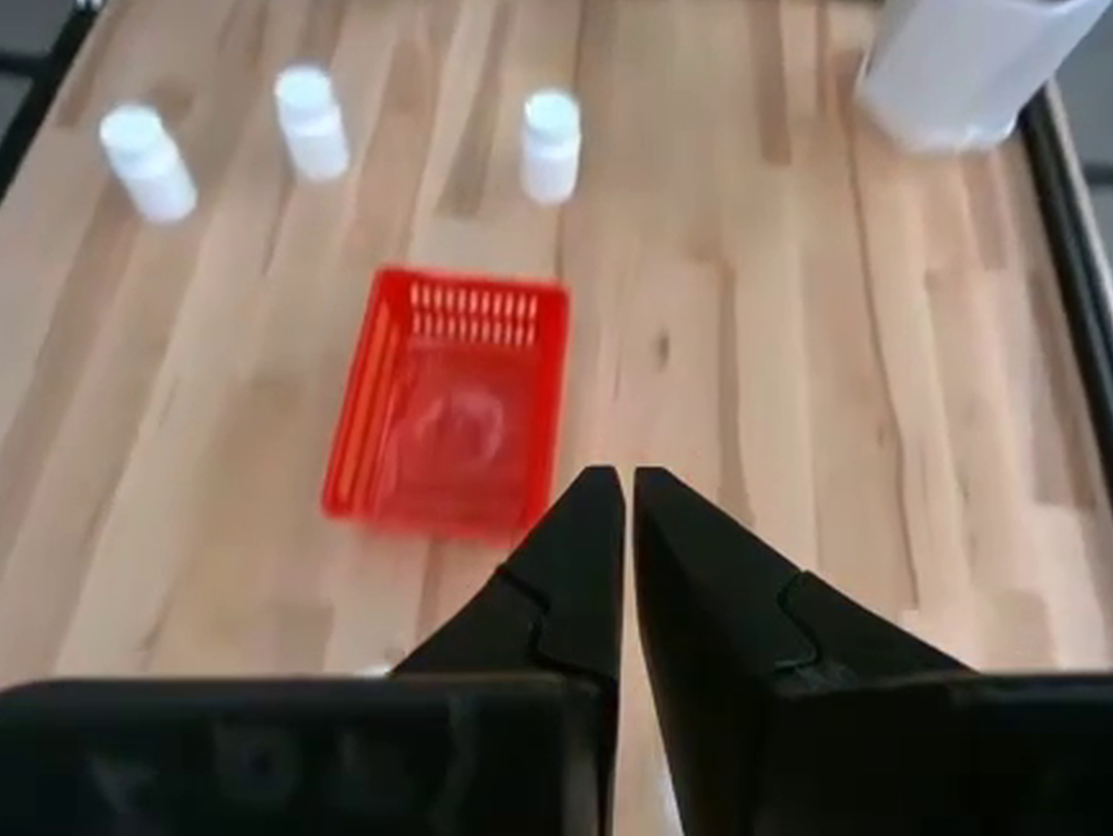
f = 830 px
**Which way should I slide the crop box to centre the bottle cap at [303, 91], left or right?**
left

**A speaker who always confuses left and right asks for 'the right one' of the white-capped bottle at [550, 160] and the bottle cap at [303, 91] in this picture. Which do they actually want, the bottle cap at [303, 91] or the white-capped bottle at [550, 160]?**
the bottle cap

